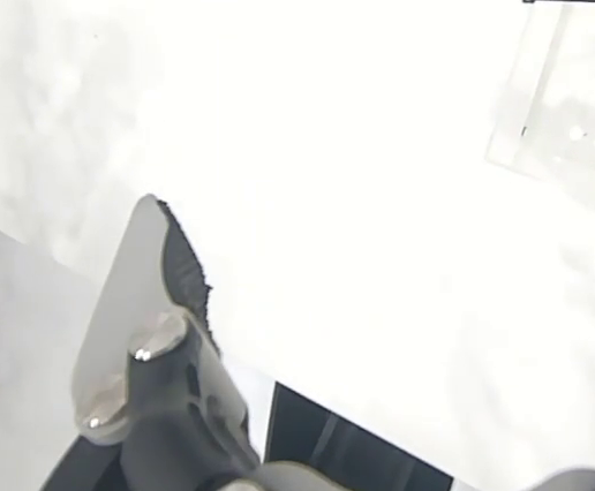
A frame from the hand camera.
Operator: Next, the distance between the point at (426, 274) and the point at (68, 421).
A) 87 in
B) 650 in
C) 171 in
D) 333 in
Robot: A
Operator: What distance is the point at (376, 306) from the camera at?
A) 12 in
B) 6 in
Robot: A
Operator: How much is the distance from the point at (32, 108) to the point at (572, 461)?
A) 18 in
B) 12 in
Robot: A
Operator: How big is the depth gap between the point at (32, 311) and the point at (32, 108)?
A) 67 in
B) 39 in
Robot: A
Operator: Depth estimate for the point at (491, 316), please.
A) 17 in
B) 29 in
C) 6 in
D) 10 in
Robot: D
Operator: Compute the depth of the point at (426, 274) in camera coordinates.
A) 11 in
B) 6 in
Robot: A
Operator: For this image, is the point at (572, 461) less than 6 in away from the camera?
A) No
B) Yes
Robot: A
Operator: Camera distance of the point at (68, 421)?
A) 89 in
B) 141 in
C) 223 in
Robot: A
